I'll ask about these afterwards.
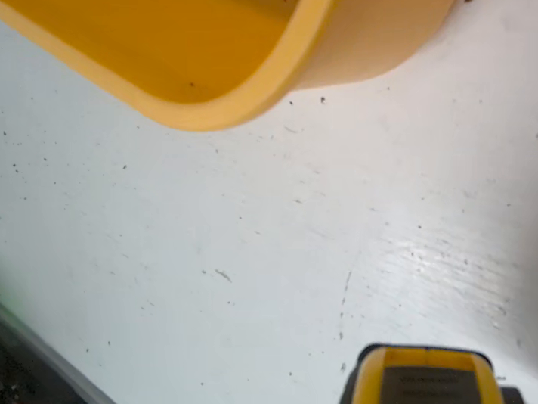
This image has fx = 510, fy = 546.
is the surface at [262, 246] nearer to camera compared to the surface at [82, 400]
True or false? true
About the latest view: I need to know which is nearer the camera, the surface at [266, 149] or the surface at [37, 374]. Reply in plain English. Pretty sure it's the surface at [266, 149].
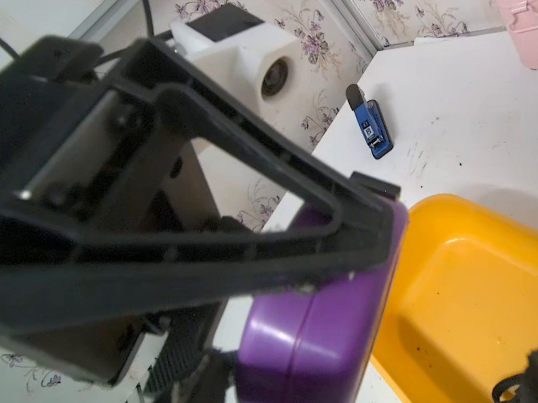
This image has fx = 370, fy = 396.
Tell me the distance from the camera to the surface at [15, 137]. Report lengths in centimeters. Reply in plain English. Around 9.5 centimeters.
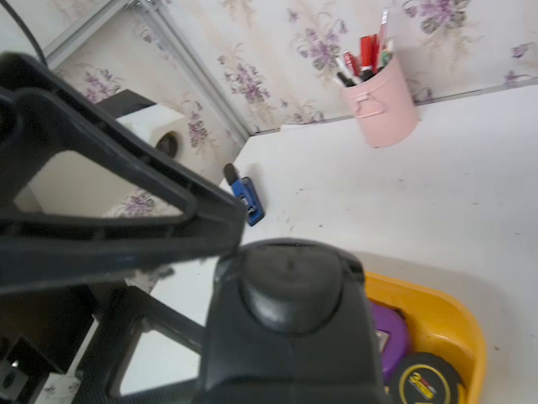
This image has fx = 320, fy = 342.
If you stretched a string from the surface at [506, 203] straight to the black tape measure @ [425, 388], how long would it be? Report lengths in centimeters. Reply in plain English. approx 22.1 centimeters
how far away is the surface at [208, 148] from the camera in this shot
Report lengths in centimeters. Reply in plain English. Close to 83.5 centimeters.
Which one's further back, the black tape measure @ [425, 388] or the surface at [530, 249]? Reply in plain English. My answer is the surface at [530, 249].
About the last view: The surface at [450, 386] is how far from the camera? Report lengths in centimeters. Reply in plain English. Its depth is about 24.8 centimeters.
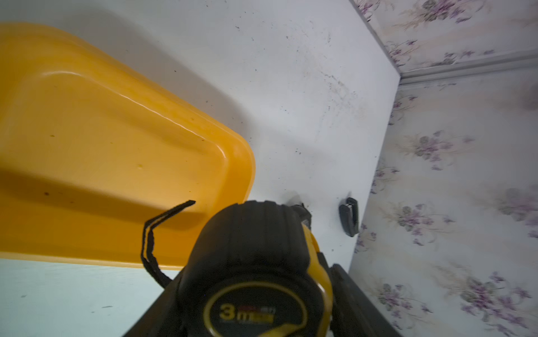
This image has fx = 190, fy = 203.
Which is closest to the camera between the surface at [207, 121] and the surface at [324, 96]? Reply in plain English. The closer one is the surface at [207, 121].
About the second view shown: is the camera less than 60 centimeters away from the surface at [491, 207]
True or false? true
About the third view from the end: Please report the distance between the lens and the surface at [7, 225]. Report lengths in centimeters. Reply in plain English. Somewhere near 9.0 centimeters.
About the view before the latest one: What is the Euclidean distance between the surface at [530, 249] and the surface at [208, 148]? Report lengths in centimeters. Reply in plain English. Roughly 68.9 centimeters.
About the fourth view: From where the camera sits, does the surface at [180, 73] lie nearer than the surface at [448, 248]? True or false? true
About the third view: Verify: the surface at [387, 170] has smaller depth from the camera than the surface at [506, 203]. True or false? false
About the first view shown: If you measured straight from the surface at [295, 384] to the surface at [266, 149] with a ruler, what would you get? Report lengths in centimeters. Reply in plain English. Around 9.0 centimeters, point to point.
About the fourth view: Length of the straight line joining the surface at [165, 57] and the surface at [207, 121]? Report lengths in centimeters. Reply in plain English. Around 9.9 centimeters.
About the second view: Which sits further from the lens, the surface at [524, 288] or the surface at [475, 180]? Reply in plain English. My answer is the surface at [475, 180].
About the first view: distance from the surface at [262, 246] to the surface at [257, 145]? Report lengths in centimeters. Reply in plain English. They're about 3.8 centimeters apart.
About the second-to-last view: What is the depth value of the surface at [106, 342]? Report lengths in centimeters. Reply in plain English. I'd say 15.1 centimeters.
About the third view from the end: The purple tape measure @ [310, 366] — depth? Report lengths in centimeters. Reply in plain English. Its depth is about 9.4 centimeters.
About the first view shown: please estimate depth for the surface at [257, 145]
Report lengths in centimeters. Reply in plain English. Close to 20.2 centimeters.
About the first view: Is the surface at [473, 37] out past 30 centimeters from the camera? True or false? false
